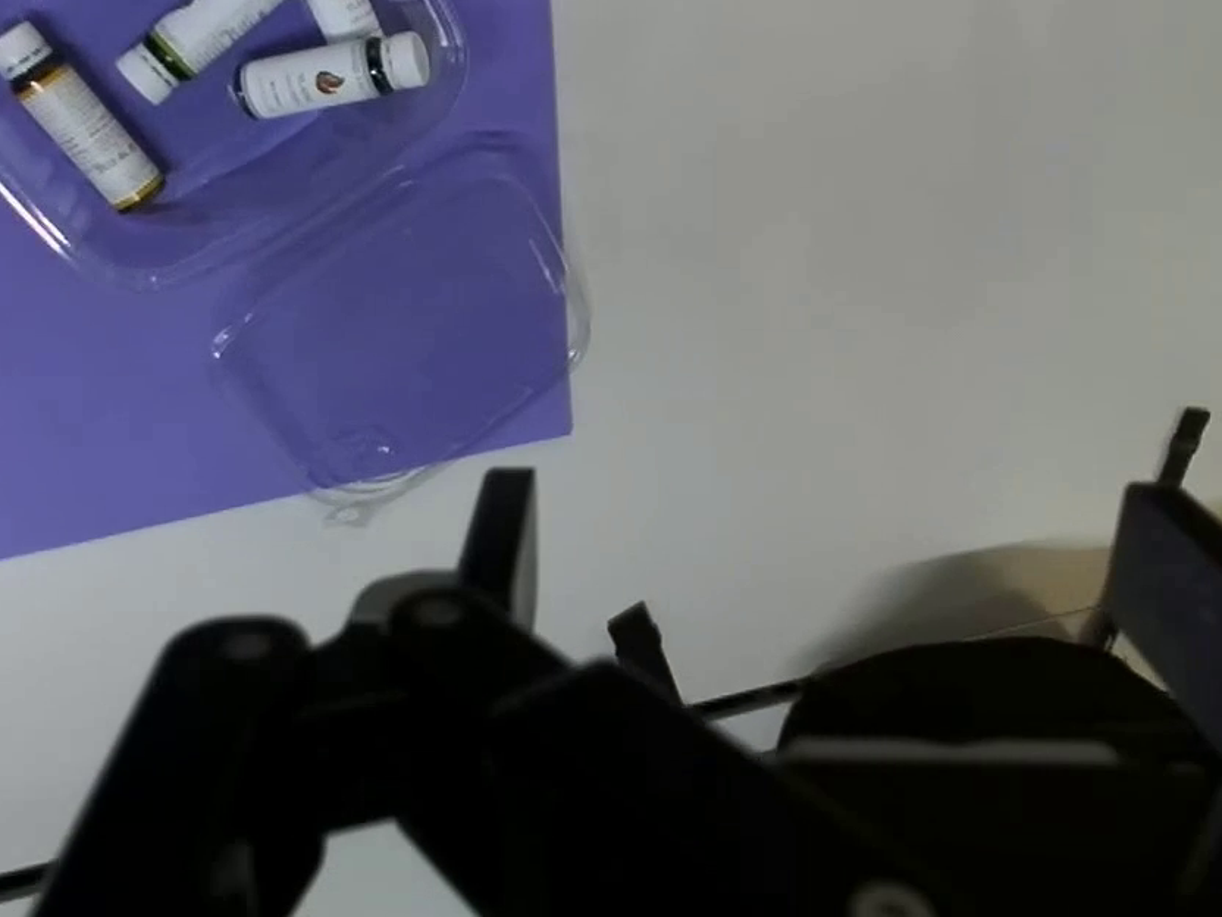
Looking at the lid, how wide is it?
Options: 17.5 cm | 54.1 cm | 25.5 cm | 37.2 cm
17.5 cm

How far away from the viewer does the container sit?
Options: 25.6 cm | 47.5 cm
47.5 cm

